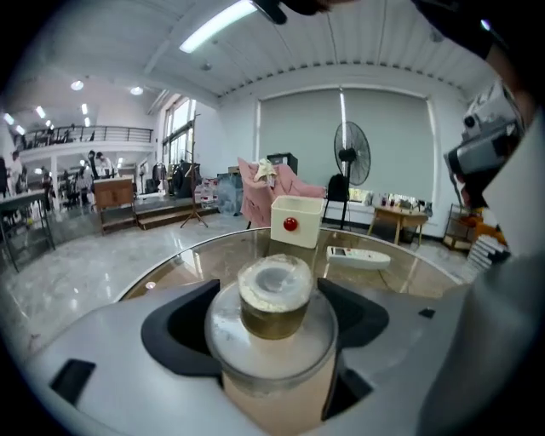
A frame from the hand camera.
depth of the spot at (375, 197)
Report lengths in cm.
That's 185.9 centimetres.
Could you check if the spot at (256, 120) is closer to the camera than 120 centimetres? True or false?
False.
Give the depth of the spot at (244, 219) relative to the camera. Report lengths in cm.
About 226.5 centimetres.
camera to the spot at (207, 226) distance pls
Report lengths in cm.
173.8 centimetres or so.
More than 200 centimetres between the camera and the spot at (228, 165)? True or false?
True.
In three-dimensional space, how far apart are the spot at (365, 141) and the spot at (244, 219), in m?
Straight line: 2.214 metres.
